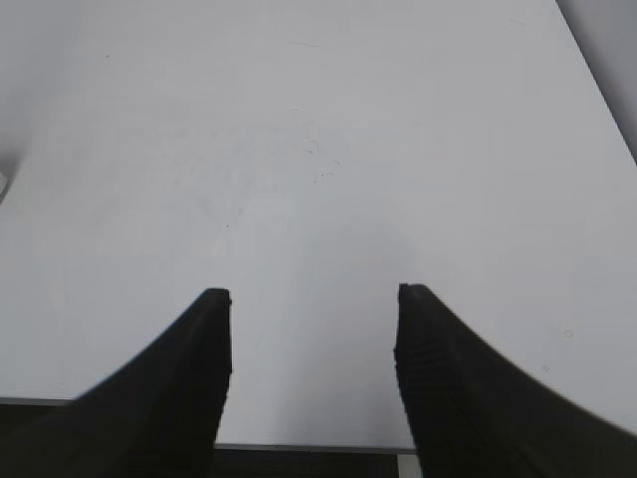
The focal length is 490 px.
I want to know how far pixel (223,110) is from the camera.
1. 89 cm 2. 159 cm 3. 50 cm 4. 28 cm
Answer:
3. 50 cm
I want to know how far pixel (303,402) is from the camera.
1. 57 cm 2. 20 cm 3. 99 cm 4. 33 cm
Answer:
4. 33 cm
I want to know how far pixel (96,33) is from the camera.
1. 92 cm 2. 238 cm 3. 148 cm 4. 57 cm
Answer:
4. 57 cm
